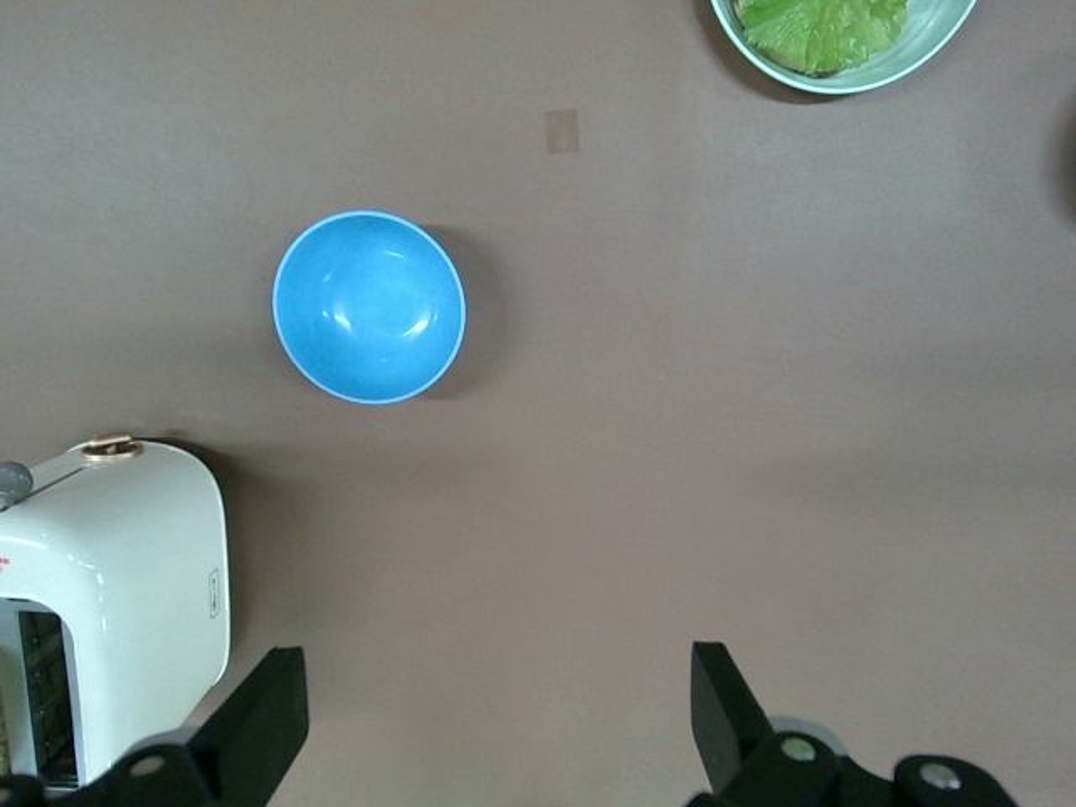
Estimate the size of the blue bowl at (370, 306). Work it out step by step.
Physical size: about 13.5 cm
Edges: (273, 307), (466, 307)
Size in pixels = 466 - 273 = 193 px
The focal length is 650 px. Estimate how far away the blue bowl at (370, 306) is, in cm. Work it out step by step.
Depth = focal length * physical size / size in pixels = 650 * 13.5 / 193 = 45.5 cm
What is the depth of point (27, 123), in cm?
47.3
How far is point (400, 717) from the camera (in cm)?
60.2
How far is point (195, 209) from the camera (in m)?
0.489
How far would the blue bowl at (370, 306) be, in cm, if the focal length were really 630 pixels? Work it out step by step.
Depth = focal length * physical size / size in pixels = 630 * 13.5 / 193 = 44.1 cm
